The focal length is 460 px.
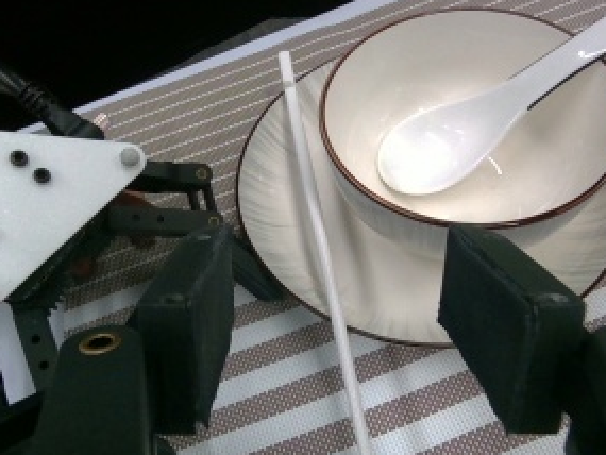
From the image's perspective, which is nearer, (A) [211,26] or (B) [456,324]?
(B) [456,324]

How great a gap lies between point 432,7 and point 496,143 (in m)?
0.17

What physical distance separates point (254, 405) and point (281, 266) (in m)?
0.06

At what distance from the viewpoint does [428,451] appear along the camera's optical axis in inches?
7.25

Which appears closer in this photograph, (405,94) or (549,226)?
(549,226)

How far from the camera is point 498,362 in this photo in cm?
7.8

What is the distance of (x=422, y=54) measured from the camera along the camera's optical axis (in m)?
0.22

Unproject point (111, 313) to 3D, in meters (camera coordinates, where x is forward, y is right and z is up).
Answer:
(0.242, -0.101, -0.045)

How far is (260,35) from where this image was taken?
0.36m

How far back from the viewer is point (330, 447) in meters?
0.19

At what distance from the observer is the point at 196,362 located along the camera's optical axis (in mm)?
72

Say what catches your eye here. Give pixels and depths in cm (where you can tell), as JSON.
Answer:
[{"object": "chopstick", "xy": [320, 254]}, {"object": "plate", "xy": [277, 232], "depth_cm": 23.2}]

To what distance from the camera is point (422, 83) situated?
22.5cm

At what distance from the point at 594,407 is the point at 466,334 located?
2.8 centimetres

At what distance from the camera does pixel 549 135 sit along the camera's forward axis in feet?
0.67

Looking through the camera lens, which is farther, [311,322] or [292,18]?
[292,18]

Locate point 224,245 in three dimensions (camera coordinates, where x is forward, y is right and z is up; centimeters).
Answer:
(9.6, -1.6, -0.4)

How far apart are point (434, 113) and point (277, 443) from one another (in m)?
0.17
